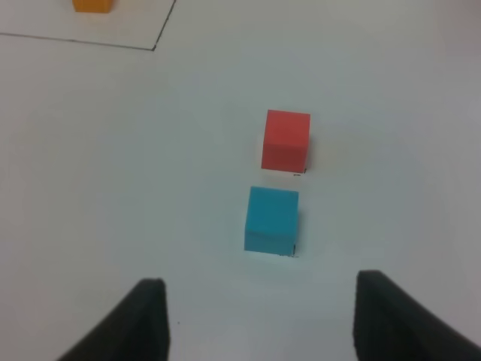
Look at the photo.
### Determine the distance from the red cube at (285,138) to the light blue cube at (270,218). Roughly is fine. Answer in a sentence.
The estimated distance from the light blue cube at (270,218) to the red cube at (285,138) is 8 cm.

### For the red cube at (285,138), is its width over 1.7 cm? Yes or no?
yes

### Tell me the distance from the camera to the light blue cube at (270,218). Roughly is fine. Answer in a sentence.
In camera coordinates, the light blue cube at (270,218) has a depth of 37 cm.

